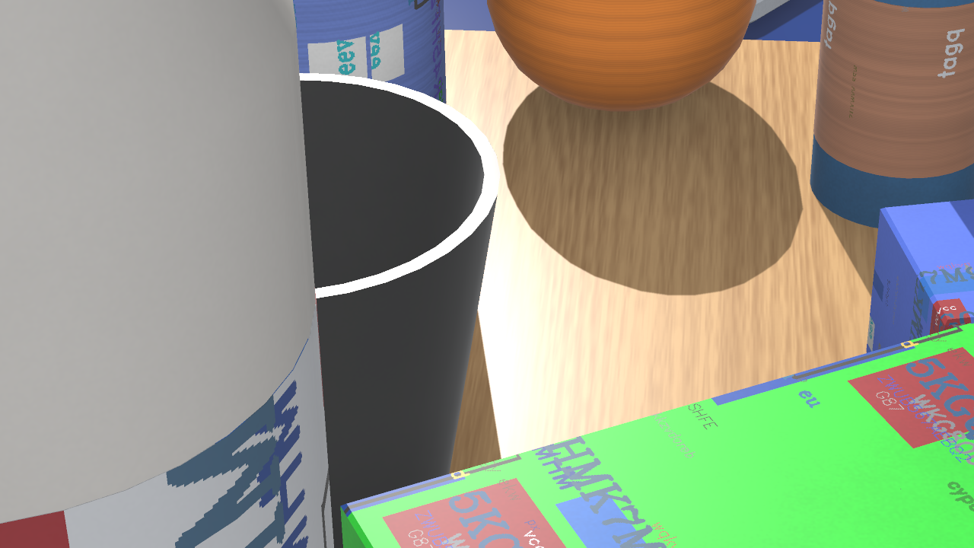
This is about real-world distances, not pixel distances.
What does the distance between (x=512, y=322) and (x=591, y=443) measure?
0.486ft

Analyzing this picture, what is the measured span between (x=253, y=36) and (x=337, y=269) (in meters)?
0.242

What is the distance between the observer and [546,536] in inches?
13.61

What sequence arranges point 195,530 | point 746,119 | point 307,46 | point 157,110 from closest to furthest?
point 157,110
point 195,530
point 307,46
point 746,119

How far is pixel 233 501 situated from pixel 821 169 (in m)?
0.329

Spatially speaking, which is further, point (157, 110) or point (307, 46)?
point (307, 46)

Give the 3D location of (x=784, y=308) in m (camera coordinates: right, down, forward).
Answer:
(0.069, 0.008, 0.515)

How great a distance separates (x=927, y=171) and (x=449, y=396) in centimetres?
16.1

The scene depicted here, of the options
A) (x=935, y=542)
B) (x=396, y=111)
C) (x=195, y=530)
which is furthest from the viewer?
(x=396, y=111)

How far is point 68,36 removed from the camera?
0.207 m

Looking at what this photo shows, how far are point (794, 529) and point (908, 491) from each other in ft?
0.069

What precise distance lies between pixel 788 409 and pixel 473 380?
0.133 m

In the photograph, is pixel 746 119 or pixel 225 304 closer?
pixel 225 304

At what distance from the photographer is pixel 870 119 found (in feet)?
1.730

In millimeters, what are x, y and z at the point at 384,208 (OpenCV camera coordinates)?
(-21, -13, 456)

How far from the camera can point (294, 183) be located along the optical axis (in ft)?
0.785

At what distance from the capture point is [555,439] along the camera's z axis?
47.5cm

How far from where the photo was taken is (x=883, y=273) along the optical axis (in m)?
0.479

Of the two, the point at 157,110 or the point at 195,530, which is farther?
the point at 195,530

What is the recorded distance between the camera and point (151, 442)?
229 millimetres

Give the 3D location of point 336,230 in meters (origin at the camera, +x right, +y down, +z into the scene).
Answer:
(-0.031, -0.009, 0.463)

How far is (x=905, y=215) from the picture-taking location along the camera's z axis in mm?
474

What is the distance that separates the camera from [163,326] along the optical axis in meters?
0.223
